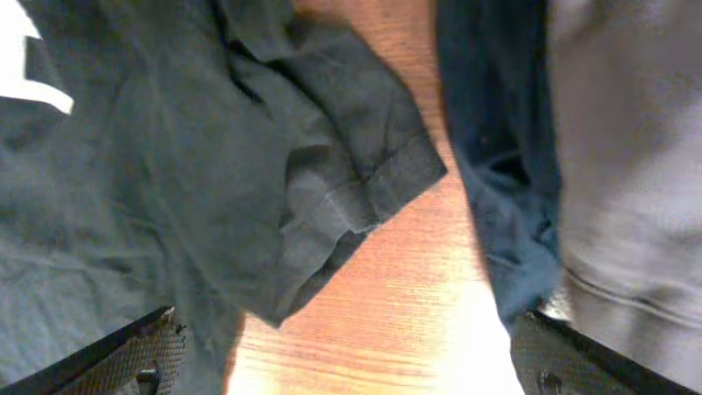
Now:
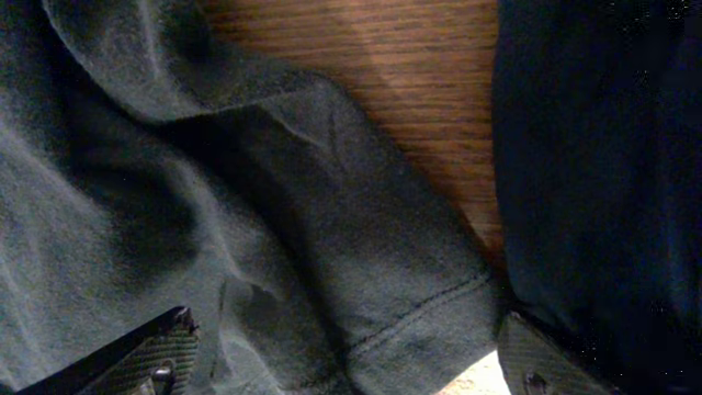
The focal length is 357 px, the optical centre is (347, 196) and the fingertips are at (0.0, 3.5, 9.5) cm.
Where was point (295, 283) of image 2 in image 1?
[336, 138]
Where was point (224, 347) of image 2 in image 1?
[290, 195]
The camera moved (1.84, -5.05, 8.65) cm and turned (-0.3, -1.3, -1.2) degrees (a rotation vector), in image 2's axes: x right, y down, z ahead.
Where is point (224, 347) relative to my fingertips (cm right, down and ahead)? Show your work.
Match in image 1: (290, 195)
Lens distortion: small
Without the rotation = (290, 195) rotated by (0.3, 1.3, 1.2) degrees = (298, 192)
Disparity in y = 192 - 347 = -155 px
Pixels from centre = 192 - 196 = -4 px
Depth = (focal length · move down - pixels from centre · move ahead) / disparity = (357 · (-5.05) - (-4) · 8.65) / (-155) = (-1802.85 - (-34.6)) / (-155) = -1768.25 / (-155) = 11.4 cm
Right of the camera = (x - centre x) · depth / focal length = (224 - 347) · 11.4 / 357 = -3.9 cm
Down from the camera = (y - centre y) · depth / focal length = (347 - 196) · 11.4 / 357 = 4.8 cm
From the fingertips = (right, down, depth) - fingertips = (-3.9, 4.8, 11.4) - (0.0, 3.5, 9.5) = (-3.9, 1.3, 1.9) cm
Would the fingertips close on that exact spot? no
